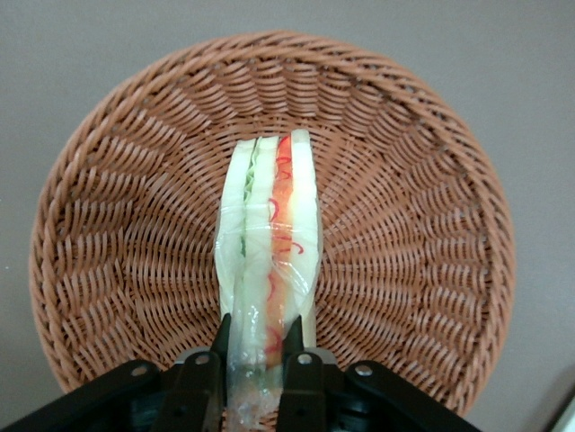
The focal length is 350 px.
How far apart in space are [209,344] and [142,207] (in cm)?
11.0

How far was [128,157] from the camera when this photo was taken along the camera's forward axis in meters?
0.22

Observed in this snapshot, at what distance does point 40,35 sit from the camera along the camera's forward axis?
243mm

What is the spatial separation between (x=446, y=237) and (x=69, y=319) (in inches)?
9.94

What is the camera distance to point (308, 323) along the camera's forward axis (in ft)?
0.50

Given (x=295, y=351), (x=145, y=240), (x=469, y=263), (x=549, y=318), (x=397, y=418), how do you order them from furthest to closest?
(x=549, y=318)
(x=145, y=240)
(x=469, y=263)
(x=295, y=351)
(x=397, y=418)

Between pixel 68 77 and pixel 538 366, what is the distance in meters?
0.42

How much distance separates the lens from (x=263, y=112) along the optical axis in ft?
0.79

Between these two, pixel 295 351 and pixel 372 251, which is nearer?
pixel 295 351

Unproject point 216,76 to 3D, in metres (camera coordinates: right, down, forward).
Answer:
(-0.043, -0.085, 0.204)

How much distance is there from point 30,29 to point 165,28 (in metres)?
0.09

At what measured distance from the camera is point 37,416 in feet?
0.30

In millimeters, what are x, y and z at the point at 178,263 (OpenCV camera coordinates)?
(-81, 31, 252)

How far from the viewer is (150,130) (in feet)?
0.71

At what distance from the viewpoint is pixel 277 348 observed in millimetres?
140

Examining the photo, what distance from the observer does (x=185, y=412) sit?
86 millimetres

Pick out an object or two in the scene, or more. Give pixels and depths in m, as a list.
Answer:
- sandwich (269, 243): 0.157 m
- basket (118, 243): 0.244 m

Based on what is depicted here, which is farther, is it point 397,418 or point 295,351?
point 295,351
